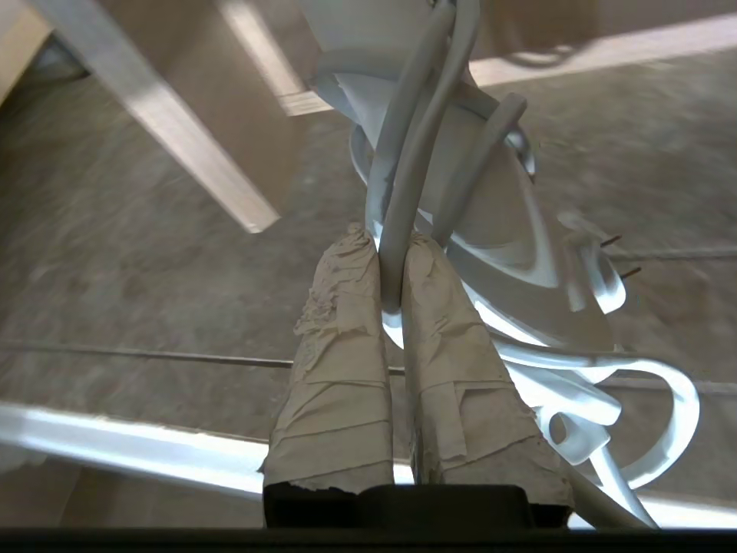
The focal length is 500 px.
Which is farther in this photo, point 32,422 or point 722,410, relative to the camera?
point 32,422

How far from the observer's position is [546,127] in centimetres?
39.4

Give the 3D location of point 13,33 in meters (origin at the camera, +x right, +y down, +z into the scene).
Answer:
(-0.455, -0.311, 0.608)

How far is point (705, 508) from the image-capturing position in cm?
24.8

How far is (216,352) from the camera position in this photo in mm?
394

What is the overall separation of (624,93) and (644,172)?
7.9cm

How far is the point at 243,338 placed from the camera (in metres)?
0.39

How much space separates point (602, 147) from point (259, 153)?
0.25 metres

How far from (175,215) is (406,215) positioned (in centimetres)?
42.7

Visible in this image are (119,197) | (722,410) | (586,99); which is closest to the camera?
(722,410)

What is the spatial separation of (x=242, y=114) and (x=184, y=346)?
0.677 feet

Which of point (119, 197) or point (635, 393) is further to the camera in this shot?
point (119, 197)

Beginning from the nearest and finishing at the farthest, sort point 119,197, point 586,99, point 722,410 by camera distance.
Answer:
point 722,410, point 586,99, point 119,197

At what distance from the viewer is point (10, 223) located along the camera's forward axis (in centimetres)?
59.2

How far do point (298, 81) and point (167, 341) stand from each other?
9.44 inches

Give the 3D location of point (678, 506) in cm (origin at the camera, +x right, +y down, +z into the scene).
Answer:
(15.4, 11.5, 25.2)

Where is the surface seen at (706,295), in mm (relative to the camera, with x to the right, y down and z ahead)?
(196, 11, 295)

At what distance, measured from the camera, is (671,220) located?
324mm

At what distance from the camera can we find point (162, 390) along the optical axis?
0.40 m

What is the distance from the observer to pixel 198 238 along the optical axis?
466 millimetres

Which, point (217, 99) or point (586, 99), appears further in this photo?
point (586, 99)

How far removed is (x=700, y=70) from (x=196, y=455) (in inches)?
18.69

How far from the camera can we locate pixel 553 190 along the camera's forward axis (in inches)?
14.39
